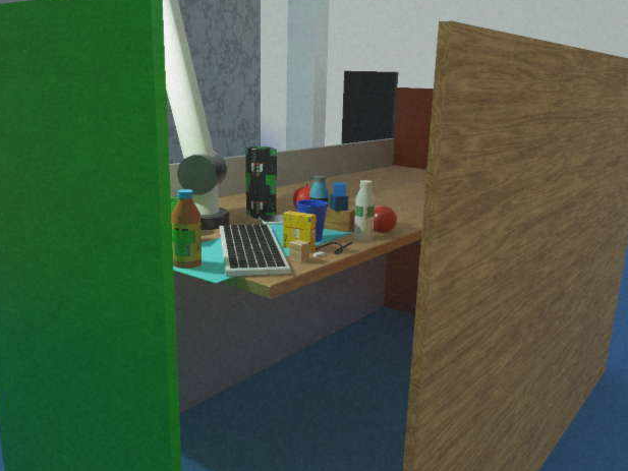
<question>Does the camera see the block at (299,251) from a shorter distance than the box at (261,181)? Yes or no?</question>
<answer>yes</answer>
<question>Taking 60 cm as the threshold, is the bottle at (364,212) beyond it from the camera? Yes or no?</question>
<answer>yes</answer>
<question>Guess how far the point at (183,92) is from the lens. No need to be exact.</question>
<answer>143 cm</answer>
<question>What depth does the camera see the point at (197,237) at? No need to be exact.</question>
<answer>119 cm</answer>
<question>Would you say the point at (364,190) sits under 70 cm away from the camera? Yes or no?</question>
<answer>no</answer>
